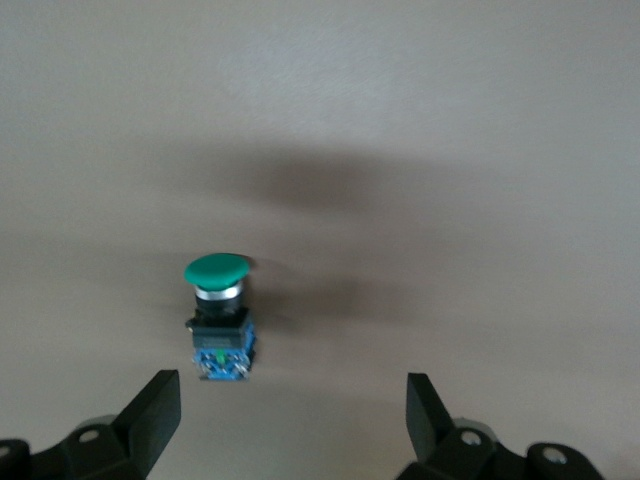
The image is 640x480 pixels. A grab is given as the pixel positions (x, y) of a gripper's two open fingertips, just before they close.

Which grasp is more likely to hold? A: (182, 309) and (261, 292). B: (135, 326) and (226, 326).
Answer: A

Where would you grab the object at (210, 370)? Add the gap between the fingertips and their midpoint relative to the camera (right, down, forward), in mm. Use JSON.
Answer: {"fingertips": [[180, 311], [268, 312]], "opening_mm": 60, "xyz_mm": [-66, 47, 260]}

